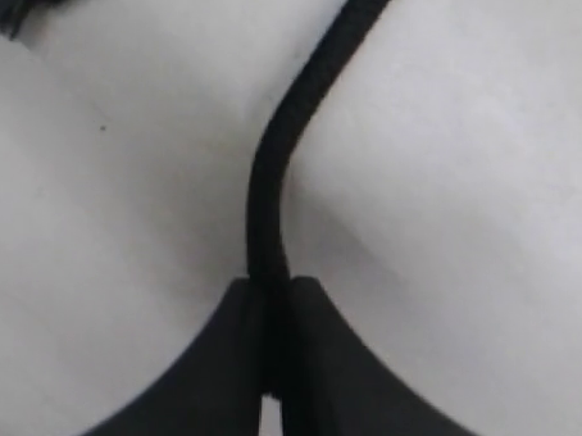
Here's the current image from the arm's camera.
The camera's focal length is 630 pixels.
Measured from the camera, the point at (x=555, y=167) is 14 centimetres away.
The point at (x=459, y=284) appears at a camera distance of 14 centimetres.
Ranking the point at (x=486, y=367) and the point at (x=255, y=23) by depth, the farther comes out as the point at (x=486, y=367).
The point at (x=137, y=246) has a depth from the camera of 14 centimetres.
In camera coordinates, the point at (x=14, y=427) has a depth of 15 centimetres.
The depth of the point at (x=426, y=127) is 13 centimetres.
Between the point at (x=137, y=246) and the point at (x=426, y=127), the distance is 7 centimetres.
